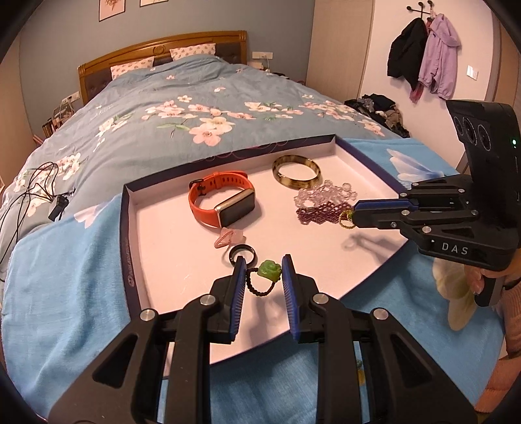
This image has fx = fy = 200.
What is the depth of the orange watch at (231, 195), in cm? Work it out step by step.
Physical size: about 6.1 cm
Endpoints: (191, 210), (253, 187)
Apparent size = sqrt((253 - 191)^2 + (210 - 187)^2) = 66 px
Depth = focal length * physical size / apparent size = 200 * 6.1 / 66 = 18.5 cm
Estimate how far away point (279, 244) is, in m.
0.18
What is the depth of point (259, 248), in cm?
17.3
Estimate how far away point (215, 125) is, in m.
0.46
